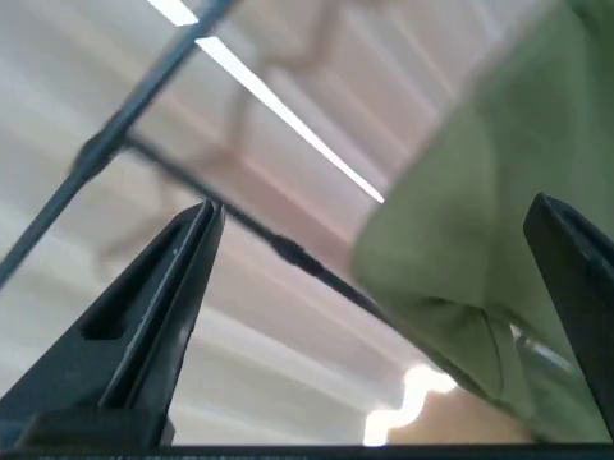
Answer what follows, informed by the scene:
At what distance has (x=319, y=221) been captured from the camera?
0.883 m

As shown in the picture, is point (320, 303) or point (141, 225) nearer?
point (141, 225)

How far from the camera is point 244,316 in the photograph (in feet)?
2.926

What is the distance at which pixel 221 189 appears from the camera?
0.766 m

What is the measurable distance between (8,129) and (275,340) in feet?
2.012

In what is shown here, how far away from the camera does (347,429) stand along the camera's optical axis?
4.066 feet

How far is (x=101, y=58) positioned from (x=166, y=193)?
0.231 m

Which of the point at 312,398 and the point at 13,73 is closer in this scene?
the point at 13,73

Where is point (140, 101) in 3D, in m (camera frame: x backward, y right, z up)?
(-0.494, -0.188, 0.146)

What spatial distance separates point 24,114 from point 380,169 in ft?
1.856

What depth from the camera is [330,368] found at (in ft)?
3.463

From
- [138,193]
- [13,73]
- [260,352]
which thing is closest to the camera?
[13,73]

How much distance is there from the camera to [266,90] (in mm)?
678

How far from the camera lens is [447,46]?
74.6 cm

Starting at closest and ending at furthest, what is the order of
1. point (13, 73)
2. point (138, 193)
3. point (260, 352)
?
point (13, 73)
point (138, 193)
point (260, 352)

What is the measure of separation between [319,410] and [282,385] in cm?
16.7

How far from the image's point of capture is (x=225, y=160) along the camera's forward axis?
75.4 cm

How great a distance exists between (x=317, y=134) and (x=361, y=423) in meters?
0.928

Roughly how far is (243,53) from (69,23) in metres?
0.229

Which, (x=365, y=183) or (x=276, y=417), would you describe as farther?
(x=276, y=417)

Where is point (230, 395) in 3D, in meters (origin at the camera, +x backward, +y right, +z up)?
(-1.008, -0.177, -0.392)

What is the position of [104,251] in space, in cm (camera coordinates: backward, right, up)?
(-73.1, -33.6, -3.5)

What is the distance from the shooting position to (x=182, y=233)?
0.139 m
